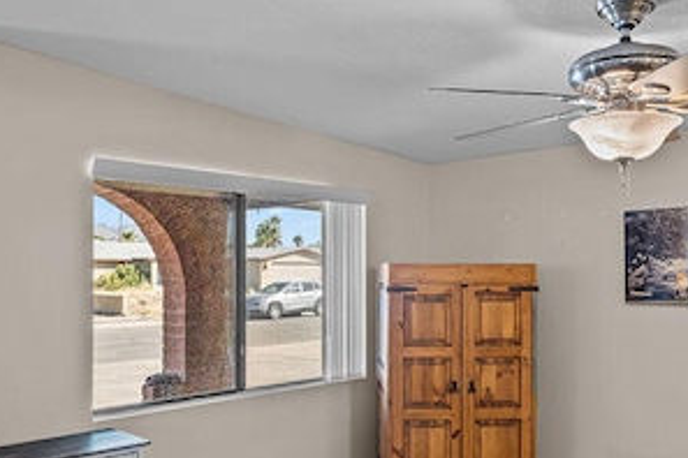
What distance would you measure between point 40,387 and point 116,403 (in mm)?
505

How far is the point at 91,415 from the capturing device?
10.4ft

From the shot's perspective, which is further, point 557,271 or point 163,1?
point 557,271

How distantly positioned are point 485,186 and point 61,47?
2829mm

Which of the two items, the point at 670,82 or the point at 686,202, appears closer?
the point at 670,82

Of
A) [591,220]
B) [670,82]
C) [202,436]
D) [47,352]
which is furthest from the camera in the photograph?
[591,220]

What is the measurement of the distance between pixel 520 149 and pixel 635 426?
181cm

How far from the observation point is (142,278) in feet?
11.9

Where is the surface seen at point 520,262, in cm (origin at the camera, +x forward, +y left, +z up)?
(459, -112, -23)

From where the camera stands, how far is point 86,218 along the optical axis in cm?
319

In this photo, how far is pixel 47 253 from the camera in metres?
3.04

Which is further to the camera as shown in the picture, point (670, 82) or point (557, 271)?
point (557, 271)

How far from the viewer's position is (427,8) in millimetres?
2417

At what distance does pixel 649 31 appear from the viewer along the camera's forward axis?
8.28 ft

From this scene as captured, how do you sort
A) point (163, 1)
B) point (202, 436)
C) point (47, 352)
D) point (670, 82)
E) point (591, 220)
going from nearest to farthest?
point (670, 82) < point (163, 1) < point (47, 352) < point (202, 436) < point (591, 220)

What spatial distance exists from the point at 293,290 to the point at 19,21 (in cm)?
222

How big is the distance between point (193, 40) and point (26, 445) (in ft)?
5.83

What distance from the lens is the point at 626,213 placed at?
416cm

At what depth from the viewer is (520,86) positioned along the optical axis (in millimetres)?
3280

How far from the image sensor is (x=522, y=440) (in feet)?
13.3

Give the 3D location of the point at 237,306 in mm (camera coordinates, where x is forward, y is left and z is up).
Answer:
(4054, 609, -452)

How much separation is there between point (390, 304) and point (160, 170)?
4.92 feet

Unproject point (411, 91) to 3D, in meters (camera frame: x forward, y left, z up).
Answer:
(3.40, -0.31, 0.63)
